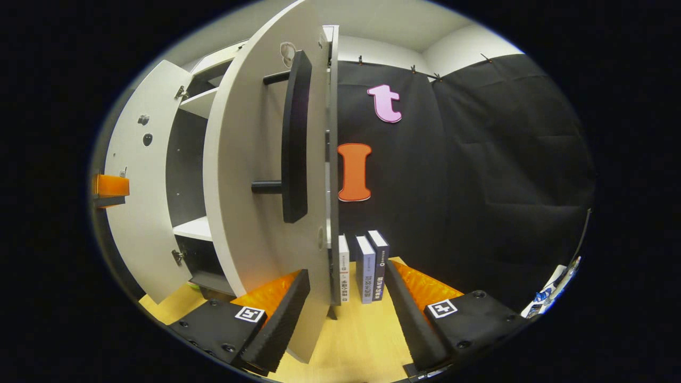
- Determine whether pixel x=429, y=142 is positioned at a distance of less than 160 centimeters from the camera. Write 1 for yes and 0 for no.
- 1
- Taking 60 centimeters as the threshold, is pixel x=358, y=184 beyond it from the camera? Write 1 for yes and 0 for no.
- 1
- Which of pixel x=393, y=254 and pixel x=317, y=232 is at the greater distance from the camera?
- pixel x=393, y=254
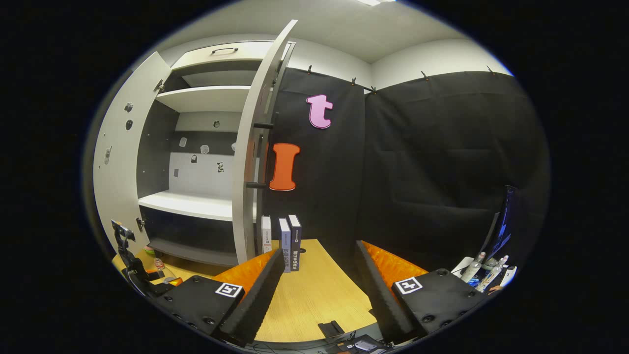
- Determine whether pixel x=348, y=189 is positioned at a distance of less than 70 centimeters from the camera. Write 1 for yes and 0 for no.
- 0
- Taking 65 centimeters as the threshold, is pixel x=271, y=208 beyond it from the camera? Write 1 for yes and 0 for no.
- 1
